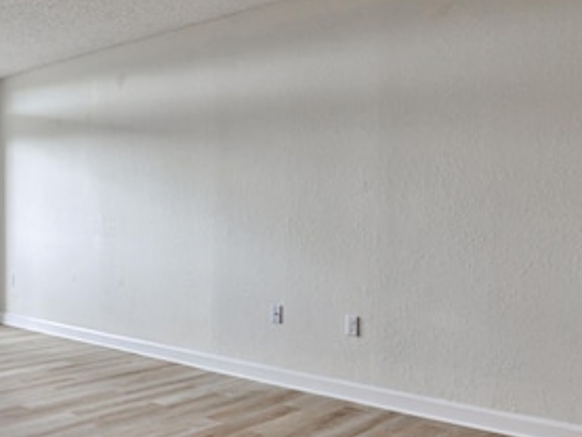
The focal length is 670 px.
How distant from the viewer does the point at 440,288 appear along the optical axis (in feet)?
13.0

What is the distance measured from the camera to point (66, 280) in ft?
19.5

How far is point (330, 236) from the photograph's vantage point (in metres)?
4.34

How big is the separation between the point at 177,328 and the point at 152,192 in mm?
1111

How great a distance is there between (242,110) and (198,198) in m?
0.74

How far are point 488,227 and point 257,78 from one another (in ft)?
6.04

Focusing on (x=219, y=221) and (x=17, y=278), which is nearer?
(x=219, y=221)

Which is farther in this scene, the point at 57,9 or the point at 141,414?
the point at 57,9

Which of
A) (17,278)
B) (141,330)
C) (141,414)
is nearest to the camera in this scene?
(141,414)

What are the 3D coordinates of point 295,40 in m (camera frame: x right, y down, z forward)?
(0.00, -1.16, 4.55)

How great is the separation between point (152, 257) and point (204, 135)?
109cm

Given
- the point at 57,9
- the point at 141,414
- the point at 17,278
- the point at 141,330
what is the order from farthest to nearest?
the point at 17,278
the point at 141,330
the point at 57,9
the point at 141,414

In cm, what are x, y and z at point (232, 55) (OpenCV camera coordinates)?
(-44, -116, 486)

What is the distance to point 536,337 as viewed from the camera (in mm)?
3702

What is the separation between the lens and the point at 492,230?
3.83 m

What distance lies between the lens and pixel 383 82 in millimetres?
4190

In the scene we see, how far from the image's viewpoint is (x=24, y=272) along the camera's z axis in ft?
20.8

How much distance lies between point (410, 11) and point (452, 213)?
1191mm

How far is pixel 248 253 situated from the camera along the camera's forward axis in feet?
15.5

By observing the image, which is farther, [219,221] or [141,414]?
[219,221]

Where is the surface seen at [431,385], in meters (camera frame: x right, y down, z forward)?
(0.76, 0.94, 3.98)

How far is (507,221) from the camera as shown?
12.4 ft

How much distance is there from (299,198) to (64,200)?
8.59ft
